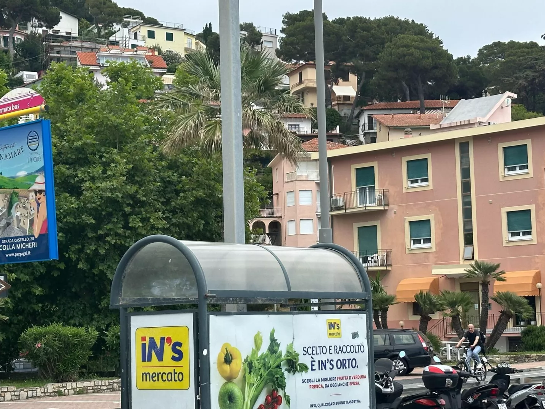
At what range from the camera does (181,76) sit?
123ft

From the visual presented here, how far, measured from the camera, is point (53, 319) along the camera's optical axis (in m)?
30.1

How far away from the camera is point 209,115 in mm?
24987

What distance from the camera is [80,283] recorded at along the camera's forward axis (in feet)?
99.1

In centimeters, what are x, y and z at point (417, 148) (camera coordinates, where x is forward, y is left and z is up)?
(4671, -786, 306)

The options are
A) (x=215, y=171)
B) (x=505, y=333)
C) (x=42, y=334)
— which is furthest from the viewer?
(x=505, y=333)

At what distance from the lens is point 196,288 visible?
8922 mm

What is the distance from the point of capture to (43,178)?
44.7 feet

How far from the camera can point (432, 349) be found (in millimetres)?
33099

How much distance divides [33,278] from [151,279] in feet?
69.4

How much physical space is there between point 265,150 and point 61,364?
8.48 m

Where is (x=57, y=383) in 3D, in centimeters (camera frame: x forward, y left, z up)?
(2315, 576, -480)

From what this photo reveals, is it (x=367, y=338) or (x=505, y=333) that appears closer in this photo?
(x=367, y=338)

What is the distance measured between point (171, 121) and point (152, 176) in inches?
171

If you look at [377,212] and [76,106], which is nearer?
[76,106]

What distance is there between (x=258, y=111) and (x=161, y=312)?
1602 centimetres

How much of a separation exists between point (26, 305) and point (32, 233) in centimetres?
1655

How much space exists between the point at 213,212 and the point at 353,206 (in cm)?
1749

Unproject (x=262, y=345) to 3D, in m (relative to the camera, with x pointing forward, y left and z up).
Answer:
(9.20, 0.11, -1.50)

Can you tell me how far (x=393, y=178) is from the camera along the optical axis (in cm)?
4753

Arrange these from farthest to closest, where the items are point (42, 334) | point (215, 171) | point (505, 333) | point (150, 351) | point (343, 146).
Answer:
point (343, 146) → point (505, 333) → point (215, 171) → point (42, 334) → point (150, 351)

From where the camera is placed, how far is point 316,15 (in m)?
18.0

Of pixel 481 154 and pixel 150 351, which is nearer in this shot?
pixel 150 351
